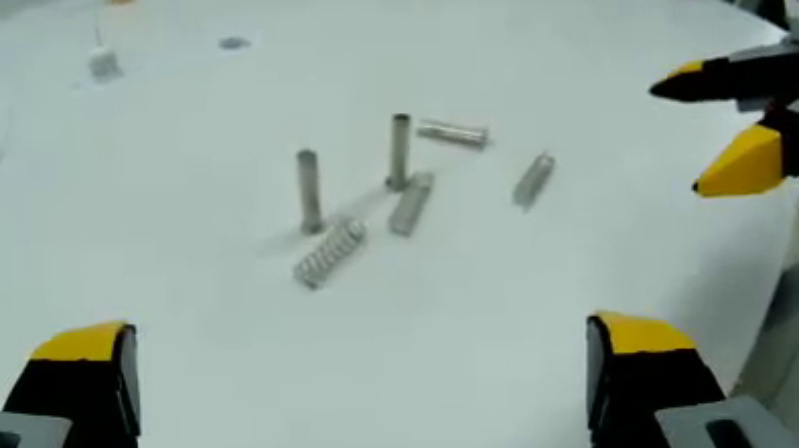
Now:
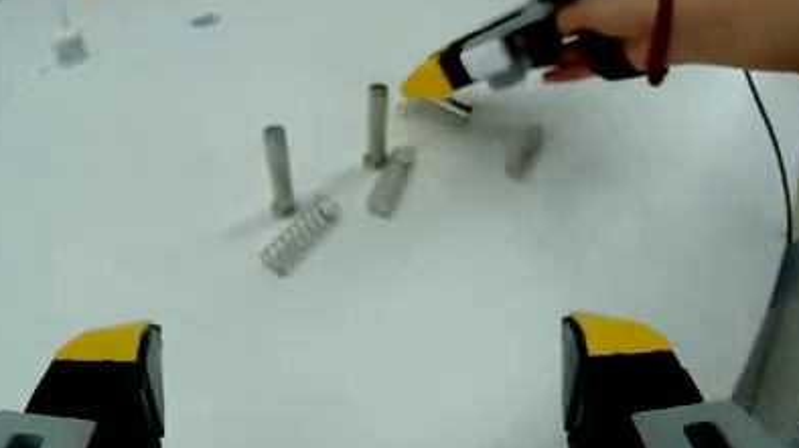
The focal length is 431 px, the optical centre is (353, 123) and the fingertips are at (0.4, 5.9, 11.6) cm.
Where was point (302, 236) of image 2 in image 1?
[332, 253]
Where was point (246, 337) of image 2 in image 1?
[276, 345]
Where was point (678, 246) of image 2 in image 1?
[679, 264]
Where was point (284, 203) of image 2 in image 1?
[312, 222]
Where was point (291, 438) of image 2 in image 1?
[315, 439]
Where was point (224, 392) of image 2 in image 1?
[253, 396]
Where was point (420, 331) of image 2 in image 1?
[439, 340]
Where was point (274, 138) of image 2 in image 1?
[306, 162]
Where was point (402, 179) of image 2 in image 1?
[421, 201]
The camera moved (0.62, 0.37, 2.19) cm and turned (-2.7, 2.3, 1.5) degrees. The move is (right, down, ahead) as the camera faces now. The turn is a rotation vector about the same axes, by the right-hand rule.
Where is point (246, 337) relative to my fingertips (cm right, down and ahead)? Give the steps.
Same point in image 1: (276, 345)
Lens distortion: too large to triangulate
Depth by eye ≈ 18.3 cm
Right of the camera ≈ -5.1 cm
Down from the camera ≈ 10.2 cm
Offset = (right, down, depth) − fingertips = (-5.1, 10.2, 18.3) − (0.4, 5.9, 11.6) = (-5.5, 4.3, 6.7) cm
Between the fingers? no
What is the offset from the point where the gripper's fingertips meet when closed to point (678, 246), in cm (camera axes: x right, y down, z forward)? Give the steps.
Same point in image 1: (679, 264)
Lens distortion: too large to triangulate
Depth by eye ≈ 21.4 cm
Right of the camera ≈ 21.2 cm
Down from the camera ≈ 8.0 cm
Offset = (right, down, depth) − fingertips = (21.2, 8.0, 21.4) − (0.4, 5.9, 11.6) = (20.8, 2.1, 9.8) cm
Between the fingers? no
